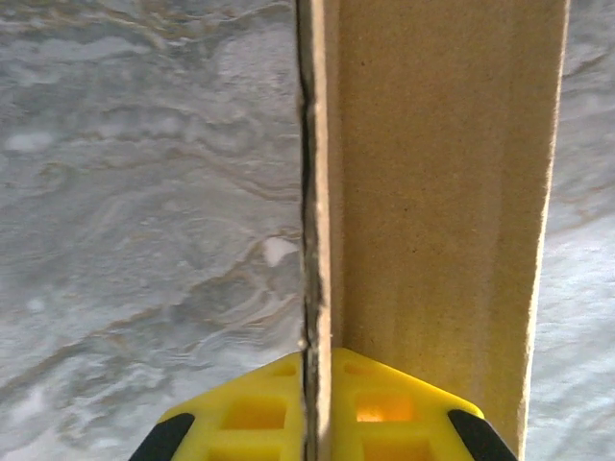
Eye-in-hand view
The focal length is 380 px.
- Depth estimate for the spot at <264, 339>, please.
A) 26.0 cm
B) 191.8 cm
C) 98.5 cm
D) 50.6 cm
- A)
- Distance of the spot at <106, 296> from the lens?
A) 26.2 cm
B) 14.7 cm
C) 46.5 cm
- A)
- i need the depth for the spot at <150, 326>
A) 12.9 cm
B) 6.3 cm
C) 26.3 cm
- C)
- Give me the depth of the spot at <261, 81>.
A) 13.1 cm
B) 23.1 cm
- B)
